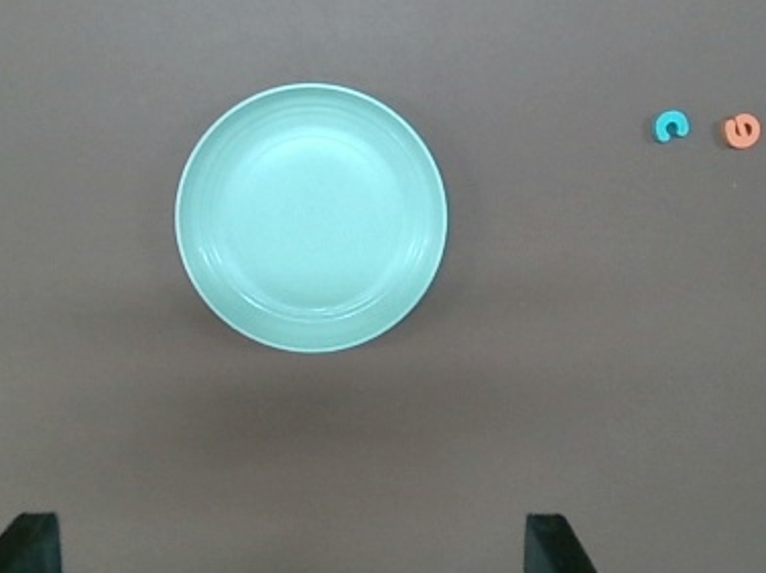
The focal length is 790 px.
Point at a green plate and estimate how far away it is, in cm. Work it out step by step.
Pixel: (311, 216)
Endpoints: (175, 218), (448, 218)
Apparent span = 448 - 175 = 273 px
Actual span ≈ 19.8 cm
Depth = focal length * actual span / apparent span = 790 * 19.8 / 273 = 57.3 cm
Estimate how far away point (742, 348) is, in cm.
61.8
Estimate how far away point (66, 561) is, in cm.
63.5
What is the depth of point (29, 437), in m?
0.619
